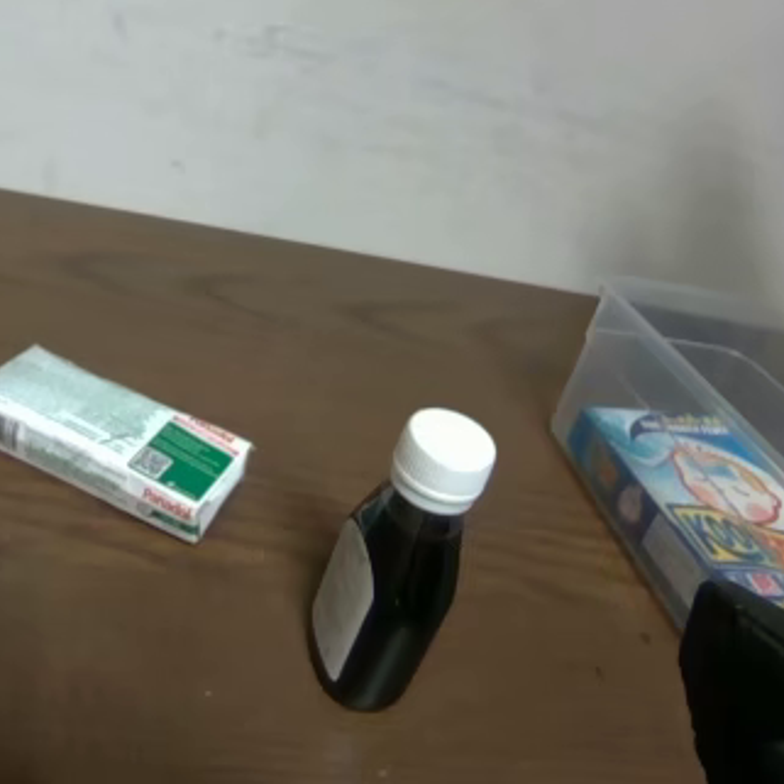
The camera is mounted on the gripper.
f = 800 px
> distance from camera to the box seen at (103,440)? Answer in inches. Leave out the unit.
13.3
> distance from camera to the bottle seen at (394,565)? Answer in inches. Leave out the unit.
10.2
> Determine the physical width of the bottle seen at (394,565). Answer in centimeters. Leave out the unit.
4.2
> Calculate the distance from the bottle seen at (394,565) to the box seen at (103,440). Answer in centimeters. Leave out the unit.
14.1
